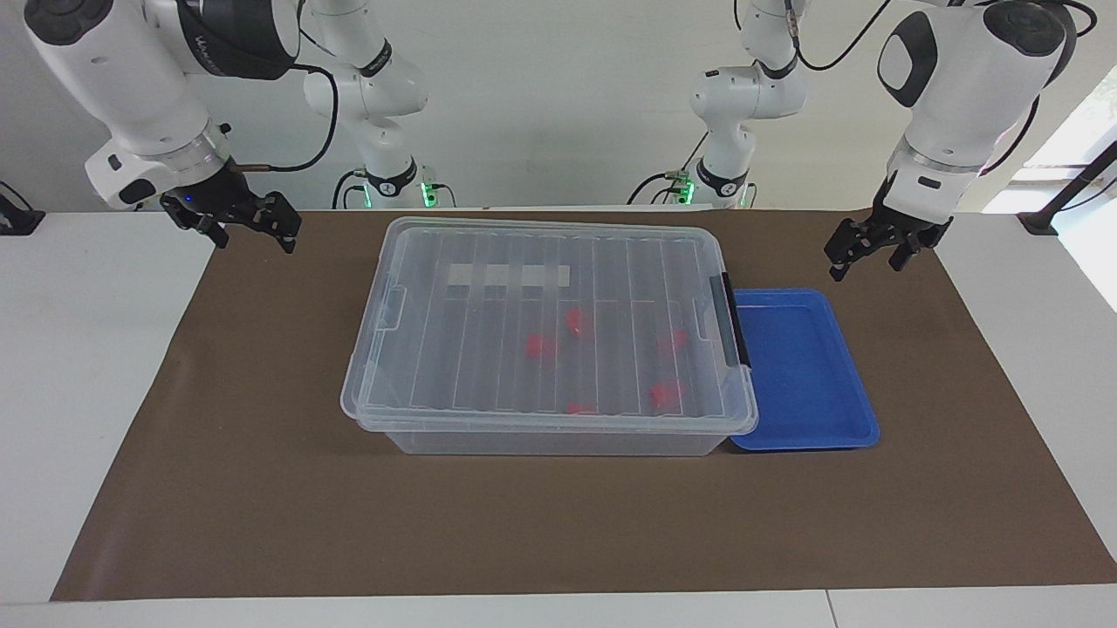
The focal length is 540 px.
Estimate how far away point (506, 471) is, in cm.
89.0
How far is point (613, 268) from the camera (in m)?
0.92
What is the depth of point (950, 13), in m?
0.55
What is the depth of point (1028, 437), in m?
0.95
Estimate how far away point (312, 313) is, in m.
1.07
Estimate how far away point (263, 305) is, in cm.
107.7
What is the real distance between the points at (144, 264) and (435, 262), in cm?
69.8
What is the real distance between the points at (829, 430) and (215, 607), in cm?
100.5
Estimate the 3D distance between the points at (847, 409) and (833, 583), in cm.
30.1
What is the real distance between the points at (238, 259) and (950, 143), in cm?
123.9
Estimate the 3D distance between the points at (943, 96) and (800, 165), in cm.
152.8
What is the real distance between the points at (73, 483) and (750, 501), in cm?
109.2
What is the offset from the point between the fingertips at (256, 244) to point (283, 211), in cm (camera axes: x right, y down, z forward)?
7.0, -3.2, -6.7
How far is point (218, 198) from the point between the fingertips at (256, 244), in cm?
13.9
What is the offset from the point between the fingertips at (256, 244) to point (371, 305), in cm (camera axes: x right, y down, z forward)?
11.3, 8.1, 12.1
